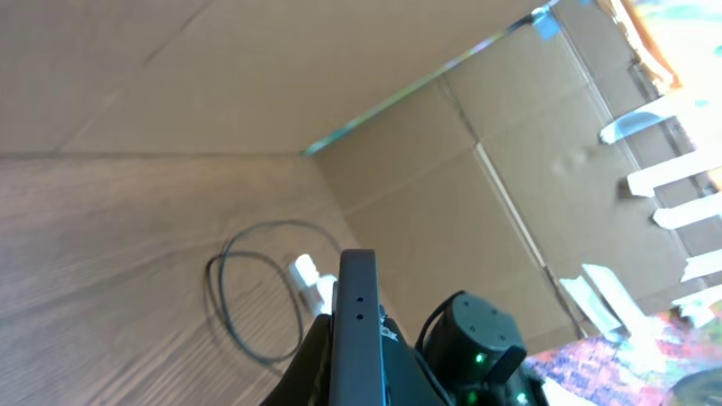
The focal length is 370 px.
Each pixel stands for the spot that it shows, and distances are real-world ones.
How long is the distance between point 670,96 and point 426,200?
0.624m

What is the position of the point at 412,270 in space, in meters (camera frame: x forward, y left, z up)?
(1.087, -0.149, -0.196)

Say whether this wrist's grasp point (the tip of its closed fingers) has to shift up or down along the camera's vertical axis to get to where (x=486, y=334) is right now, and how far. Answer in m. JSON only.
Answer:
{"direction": "down", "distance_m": 0.071}

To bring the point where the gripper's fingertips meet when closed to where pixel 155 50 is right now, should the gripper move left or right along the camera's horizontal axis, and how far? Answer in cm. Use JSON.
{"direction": "left", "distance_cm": 21.1}

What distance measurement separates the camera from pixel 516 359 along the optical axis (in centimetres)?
30.0

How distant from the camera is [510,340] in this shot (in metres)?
0.298

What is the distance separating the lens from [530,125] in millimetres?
949

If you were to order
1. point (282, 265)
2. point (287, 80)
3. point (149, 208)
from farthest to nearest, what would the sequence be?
point (282, 265) → point (287, 80) → point (149, 208)

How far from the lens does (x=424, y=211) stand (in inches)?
41.46

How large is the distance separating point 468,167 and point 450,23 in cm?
40.3

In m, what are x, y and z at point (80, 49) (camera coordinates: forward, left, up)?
(0.323, 0.250, 0.138)

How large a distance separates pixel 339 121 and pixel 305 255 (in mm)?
385

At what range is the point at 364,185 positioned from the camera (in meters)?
1.096

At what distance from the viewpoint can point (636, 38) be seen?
858 millimetres

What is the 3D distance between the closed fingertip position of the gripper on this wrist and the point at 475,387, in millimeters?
265

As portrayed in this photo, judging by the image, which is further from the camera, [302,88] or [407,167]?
[407,167]

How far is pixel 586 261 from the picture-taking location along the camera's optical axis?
0.945m

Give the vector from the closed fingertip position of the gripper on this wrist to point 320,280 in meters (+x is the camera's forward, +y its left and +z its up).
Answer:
(0.636, 0.081, -0.119)

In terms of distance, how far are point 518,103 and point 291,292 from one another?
2.413 ft

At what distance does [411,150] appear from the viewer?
1044mm

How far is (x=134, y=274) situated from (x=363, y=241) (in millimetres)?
729

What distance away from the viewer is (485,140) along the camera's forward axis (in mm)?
984

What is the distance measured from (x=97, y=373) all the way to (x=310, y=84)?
1.666 feet

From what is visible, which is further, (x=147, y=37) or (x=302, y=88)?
(x=302, y=88)

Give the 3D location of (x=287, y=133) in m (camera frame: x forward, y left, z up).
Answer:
(0.838, 0.171, 0.160)

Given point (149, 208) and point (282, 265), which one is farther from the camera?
point (282, 265)

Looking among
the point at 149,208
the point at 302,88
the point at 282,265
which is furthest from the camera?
the point at 282,265
